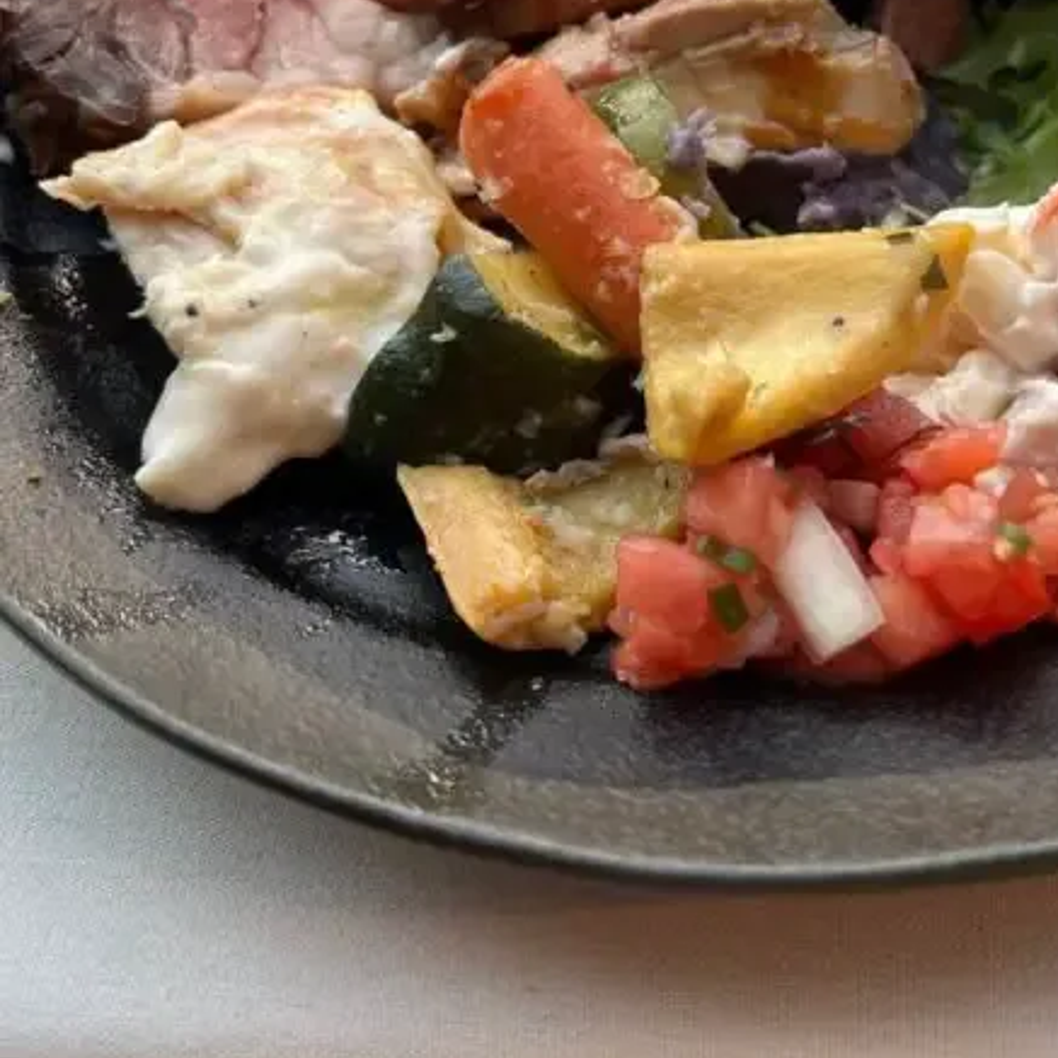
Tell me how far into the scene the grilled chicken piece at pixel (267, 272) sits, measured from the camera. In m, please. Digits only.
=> 0.370
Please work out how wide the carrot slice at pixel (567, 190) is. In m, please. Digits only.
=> 0.017
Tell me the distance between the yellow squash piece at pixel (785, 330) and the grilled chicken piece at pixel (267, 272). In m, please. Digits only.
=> 0.068
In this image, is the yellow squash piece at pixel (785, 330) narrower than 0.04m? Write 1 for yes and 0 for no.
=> 1
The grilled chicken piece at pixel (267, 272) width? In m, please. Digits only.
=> 0.047
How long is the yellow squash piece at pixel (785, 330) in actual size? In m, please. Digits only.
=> 0.041
